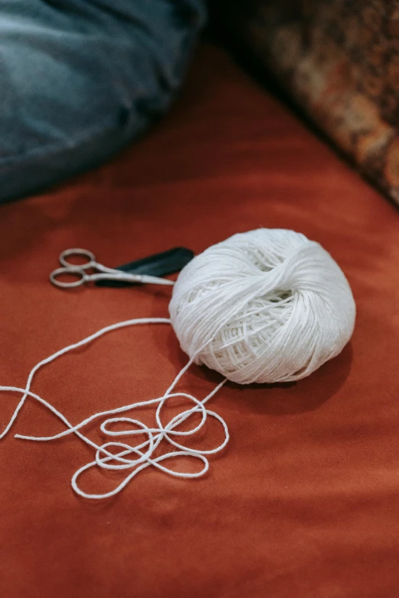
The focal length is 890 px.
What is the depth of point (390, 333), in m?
0.567
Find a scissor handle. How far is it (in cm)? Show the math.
Pixel: (77, 266)
Edges: (60, 263), (95, 257)
Size in the image = sqrt((95 - 60)^2 + (263 - 257)^2) = 36 px
Actual size: about 2.4 cm
Distance from the camera = focal length * actual size / size in the image = 890 * 2.4 / 36 = 59.3 cm
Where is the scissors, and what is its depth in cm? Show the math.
Pixel: (95, 267)
Edges: (54, 270), (173, 282)
Size in the image = sqrt((173 - 54)^2 + (282 - 270)^2) = 120 px
Actual size: about 8.0 cm
Distance from the camera = focal length * actual size / size in the image = 890 * 8.0 / 120 = 59.3 cm
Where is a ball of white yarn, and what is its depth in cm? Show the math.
Pixel: (262, 306)
Edges: (169, 309), (354, 305)
Size in the image = sqrt((354 - 169)^2 + (309 - 305)^2) = 185 px
Actual size: about 10.8 cm
Distance from the camera = focal length * actual size / size in the image = 890 * 10.8 / 185 = 52.0 cm
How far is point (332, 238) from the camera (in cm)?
62.8
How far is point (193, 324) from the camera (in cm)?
51.7
